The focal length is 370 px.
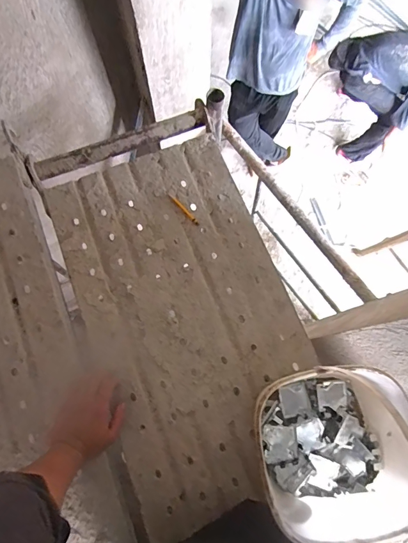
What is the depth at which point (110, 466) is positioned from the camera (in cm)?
65.0

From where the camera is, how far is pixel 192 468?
654mm

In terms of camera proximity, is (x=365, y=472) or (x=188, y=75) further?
(x=188, y=75)

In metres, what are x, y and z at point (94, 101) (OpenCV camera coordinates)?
(-0.335, -0.520, 1.133)

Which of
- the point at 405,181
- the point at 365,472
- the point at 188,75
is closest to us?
the point at 365,472

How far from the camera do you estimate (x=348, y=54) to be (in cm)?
205.5

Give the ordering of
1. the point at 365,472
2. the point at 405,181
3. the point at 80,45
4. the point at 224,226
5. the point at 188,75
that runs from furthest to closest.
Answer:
1. the point at 405,181
2. the point at 188,75
3. the point at 80,45
4. the point at 224,226
5. the point at 365,472

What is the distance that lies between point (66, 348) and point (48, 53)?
73.6cm

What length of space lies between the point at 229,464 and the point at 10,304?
0.497 metres

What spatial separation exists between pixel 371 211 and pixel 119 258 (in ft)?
6.983

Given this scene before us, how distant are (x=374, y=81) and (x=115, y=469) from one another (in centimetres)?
222.1

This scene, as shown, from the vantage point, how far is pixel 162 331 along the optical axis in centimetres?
71.2

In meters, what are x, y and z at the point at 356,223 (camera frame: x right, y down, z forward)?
(0.994, -0.315, 2.420)

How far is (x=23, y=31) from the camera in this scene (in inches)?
33.35

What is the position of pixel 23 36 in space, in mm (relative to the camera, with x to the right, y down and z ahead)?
(-416, -542, 855)

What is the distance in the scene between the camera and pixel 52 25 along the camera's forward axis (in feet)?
2.850

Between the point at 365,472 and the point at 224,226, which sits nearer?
the point at 365,472

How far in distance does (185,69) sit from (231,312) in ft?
2.343

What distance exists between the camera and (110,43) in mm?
1026

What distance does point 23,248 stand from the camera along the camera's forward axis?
2.381 feet

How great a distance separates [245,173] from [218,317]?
2.126 m

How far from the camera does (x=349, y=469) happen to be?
2.104ft

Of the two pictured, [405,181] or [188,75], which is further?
[405,181]
